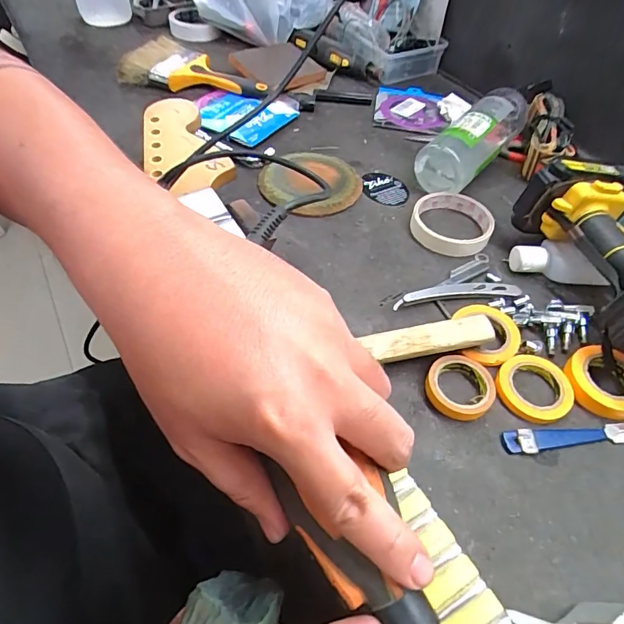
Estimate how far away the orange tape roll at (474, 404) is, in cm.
35.0
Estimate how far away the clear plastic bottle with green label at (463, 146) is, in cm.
53.4
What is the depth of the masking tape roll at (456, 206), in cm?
47.1
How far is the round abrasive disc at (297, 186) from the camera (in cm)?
51.9
